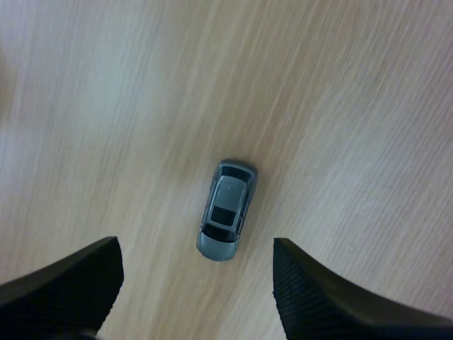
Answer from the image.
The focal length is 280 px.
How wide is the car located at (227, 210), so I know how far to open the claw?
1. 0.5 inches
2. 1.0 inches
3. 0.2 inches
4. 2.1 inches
2
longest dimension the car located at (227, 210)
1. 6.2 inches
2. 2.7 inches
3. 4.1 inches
2
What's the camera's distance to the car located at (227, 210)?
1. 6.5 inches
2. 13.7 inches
1
